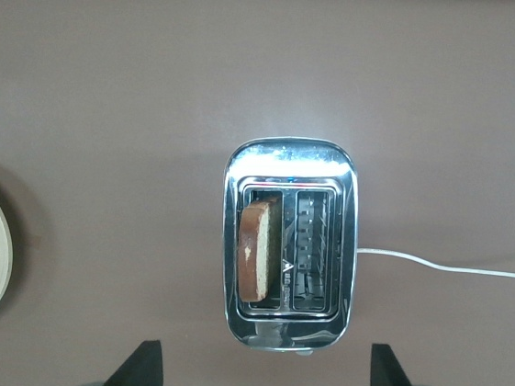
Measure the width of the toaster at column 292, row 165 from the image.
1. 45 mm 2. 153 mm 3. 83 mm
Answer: 2.
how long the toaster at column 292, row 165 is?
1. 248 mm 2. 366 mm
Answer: 1.
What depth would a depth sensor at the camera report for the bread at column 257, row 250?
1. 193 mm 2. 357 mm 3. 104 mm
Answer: 2.
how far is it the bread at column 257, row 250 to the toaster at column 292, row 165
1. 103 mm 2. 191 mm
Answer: 1.
